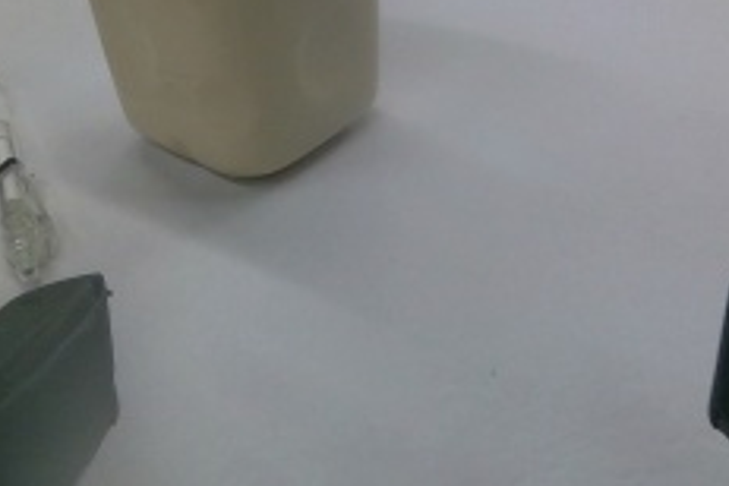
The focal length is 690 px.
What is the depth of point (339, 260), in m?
0.210
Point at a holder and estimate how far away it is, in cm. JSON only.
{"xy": [225, 23], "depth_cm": 19.7}
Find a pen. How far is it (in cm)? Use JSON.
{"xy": [14, 197], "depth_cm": 23.0}
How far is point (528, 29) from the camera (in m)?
0.329
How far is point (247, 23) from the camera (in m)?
0.199
